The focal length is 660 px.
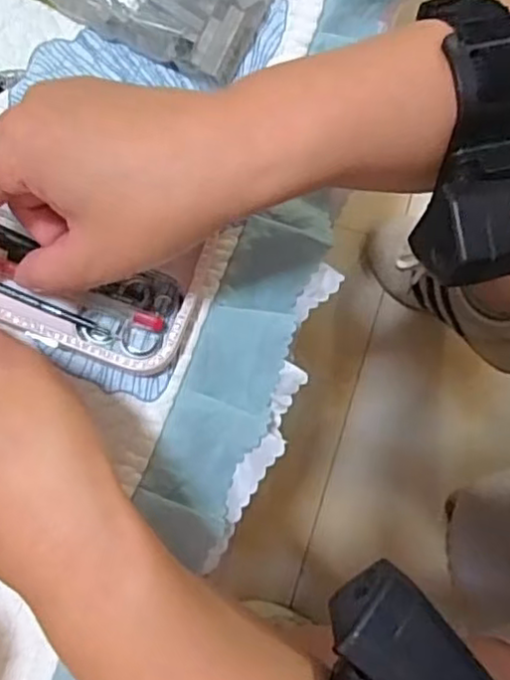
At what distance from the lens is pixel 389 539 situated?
0.79 m

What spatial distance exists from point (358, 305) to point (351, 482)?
207mm

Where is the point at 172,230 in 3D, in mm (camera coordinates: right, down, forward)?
(-31, -40, 239)

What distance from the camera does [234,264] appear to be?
322 millimetres

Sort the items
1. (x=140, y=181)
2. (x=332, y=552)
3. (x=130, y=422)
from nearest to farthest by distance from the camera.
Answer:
(x=140, y=181) → (x=130, y=422) → (x=332, y=552)

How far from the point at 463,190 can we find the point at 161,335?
5.71 inches

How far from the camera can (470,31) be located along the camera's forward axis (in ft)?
0.78

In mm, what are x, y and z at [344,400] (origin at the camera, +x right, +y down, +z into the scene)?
(103, 70, 796)

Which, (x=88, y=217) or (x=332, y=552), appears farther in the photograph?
(x=332, y=552)

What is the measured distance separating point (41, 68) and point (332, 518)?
1.998 ft

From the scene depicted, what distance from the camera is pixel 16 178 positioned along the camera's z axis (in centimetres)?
23.4

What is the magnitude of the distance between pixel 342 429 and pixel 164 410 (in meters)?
0.52

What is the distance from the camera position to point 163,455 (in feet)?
1.00

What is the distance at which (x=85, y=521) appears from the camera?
19.9 cm

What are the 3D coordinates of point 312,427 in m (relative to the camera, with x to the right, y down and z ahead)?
(0.065, 0.102, 0.791)

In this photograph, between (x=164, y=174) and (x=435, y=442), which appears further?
(x=435, y=442)

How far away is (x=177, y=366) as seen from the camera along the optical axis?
0.31 metres

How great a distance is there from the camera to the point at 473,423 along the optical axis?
799 mm

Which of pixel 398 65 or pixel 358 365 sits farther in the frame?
pixel 358 365

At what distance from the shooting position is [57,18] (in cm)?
33.0

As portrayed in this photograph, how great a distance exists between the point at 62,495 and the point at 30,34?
0.816 feet

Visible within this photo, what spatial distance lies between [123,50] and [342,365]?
52.6 centimetres

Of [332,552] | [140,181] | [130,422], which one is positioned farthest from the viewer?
[332,552]
